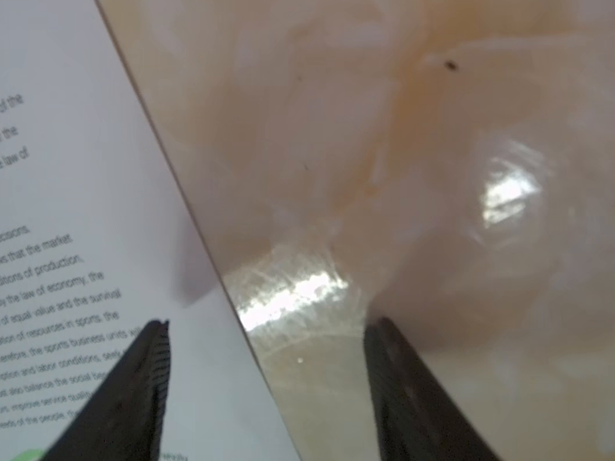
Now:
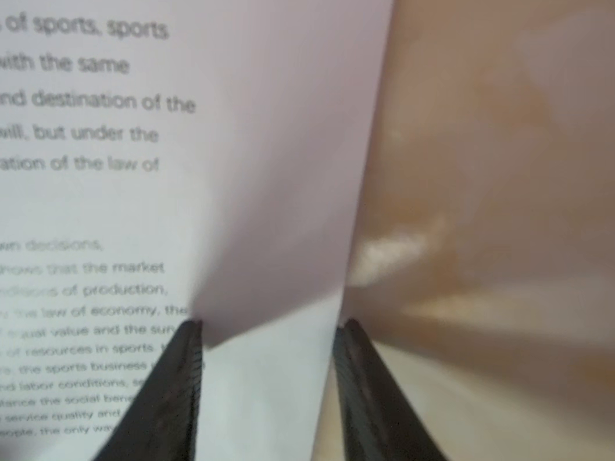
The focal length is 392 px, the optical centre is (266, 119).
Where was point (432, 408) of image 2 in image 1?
out of view
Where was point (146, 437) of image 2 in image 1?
on the gripper
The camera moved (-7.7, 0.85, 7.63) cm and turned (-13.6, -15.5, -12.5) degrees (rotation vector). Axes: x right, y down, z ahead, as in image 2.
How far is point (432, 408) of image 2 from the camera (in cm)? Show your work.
Match in image 1: out of view, so can't triangulate
Depth by eye ~ 9.5 cm
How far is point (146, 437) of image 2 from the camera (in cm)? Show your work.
Match in image 1: it moves with the camera, so can't triangulate
Depth by eye ~ 6.1 cm
